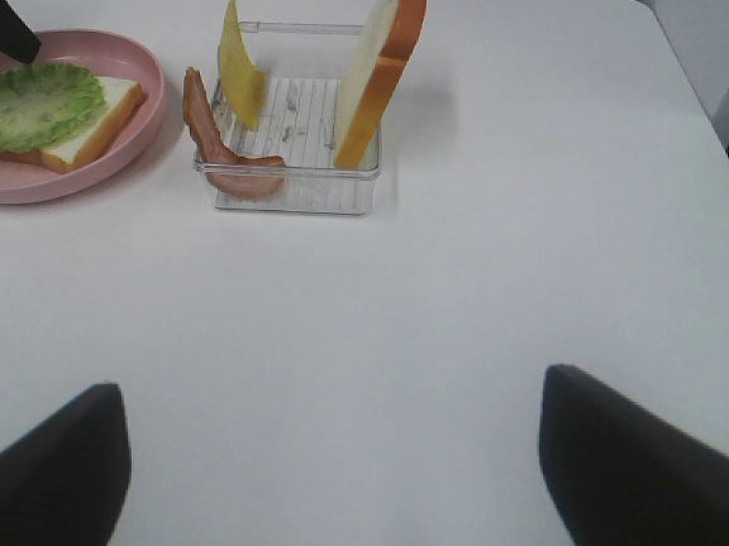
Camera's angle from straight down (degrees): 38°
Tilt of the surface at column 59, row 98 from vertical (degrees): 88°
